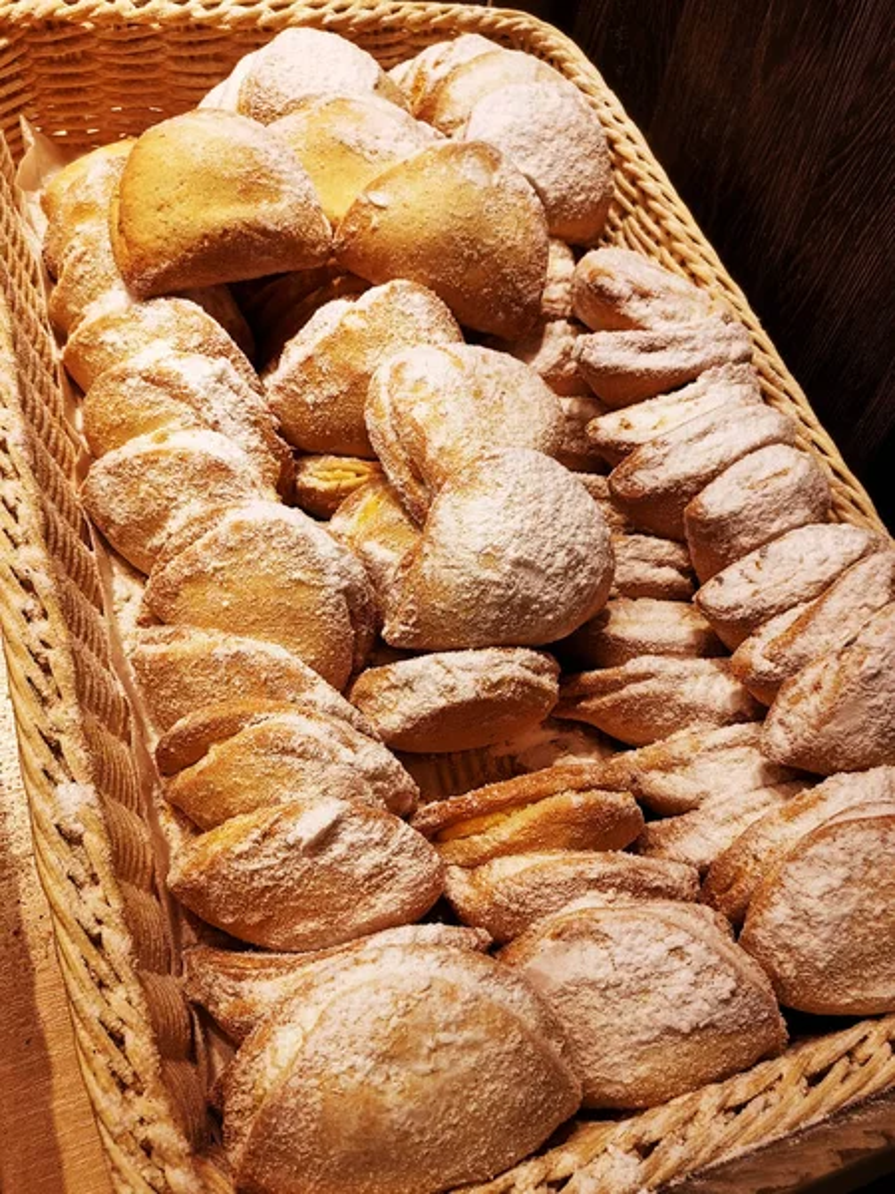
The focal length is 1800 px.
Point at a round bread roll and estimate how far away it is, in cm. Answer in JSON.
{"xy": [649, 999], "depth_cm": 54.0}
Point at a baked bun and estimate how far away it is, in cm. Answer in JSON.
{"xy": [424, 1089], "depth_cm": 50.4}
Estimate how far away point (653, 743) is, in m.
0.667
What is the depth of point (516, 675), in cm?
63.0
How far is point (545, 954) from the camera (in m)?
0.548
